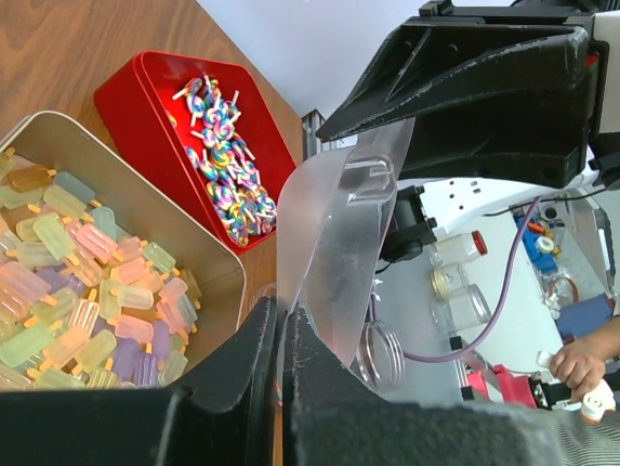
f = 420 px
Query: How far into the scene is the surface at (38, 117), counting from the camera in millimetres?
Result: Close to 245 millimeters.
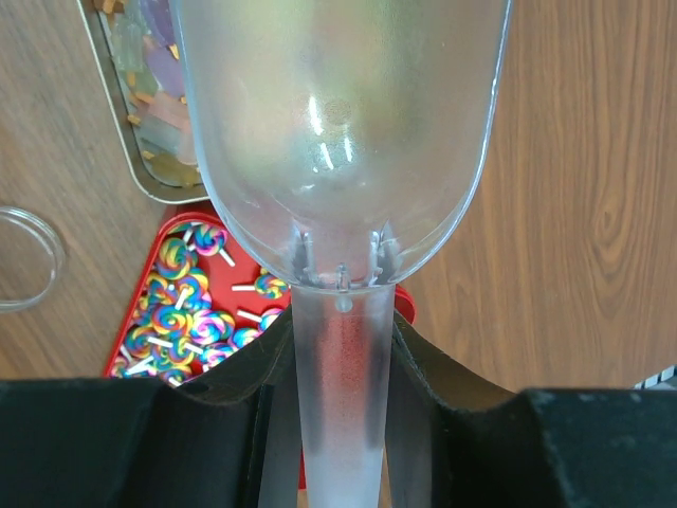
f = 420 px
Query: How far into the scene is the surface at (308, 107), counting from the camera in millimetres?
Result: Close to 78 millimeters.
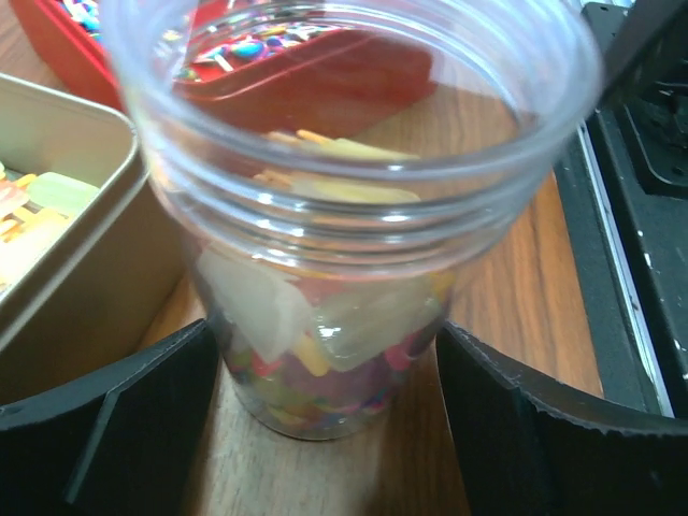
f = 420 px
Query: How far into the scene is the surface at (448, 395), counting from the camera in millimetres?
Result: Close to 132 millimeters.
